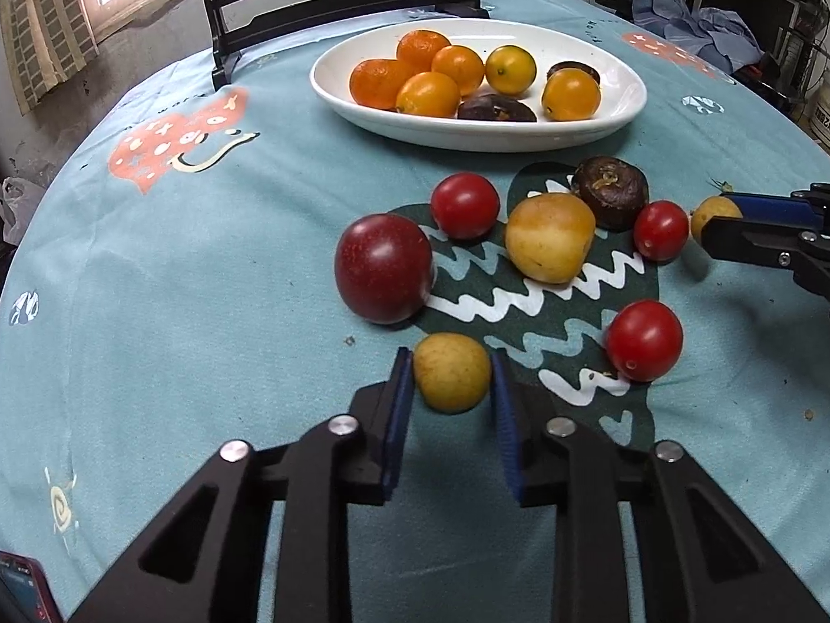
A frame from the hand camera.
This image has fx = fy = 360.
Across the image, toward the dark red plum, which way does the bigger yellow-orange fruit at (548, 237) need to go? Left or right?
Left.
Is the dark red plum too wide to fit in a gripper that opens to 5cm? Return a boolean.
False
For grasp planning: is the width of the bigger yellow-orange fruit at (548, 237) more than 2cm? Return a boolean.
True
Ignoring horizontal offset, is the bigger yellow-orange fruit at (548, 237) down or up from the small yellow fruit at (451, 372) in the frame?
Up.
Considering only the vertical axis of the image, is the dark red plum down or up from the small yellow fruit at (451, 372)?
Up.
